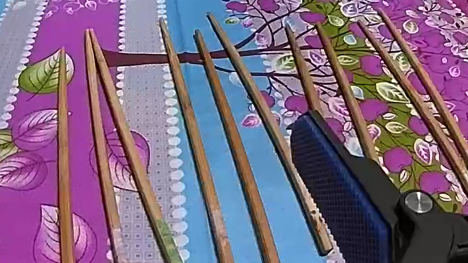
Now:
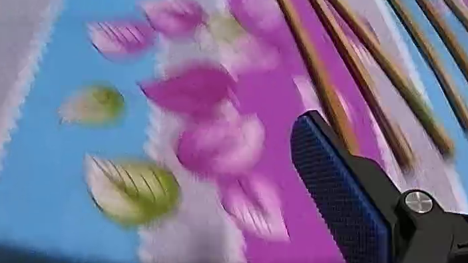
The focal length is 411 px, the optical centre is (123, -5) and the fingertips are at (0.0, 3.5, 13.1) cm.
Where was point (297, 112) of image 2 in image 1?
[34, 237]
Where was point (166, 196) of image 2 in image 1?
out of view
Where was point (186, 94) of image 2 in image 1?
out of view
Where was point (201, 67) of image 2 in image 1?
out of view
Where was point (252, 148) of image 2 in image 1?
out of view
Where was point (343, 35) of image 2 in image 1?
[105, 159]
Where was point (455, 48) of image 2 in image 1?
[245, 173]
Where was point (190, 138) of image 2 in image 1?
out of view
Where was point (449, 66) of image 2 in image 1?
[228, 196]
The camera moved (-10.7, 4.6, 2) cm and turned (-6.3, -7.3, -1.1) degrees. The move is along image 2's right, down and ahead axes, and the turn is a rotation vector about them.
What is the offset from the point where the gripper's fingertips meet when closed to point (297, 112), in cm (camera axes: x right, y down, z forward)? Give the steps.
Match in image 1: (34, 237)
Lens distortion: too large to triangulate
Depth by eye ≈ 17.8 cm
Right of the camera ≈ 8.3 cm
Down from the camera ≈ 5.6 cm
Offset = (right, down, depth) - fingertips = (8.3, 5.6, 17.8) - (0.0, 3.5, 13.1) = (8.3, 2.1, 4.7) cm
Is that point where the fingertips would close? no
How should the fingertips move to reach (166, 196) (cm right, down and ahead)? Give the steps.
Match in image 1: out of view, so can't triangulate
Depth by eye ≈ 15.3 cm
Right of the camera ≈ 1.7 cm
Down from the camera ≈ 8.2 cm
Offset = (right, down, depth) - fingertips = (1.7, 8.2, 15.3) - (0.0, 3.5, 13.1) = (1.7, 4.7, 2.2) cm
Is that point where the fingertips would close? no
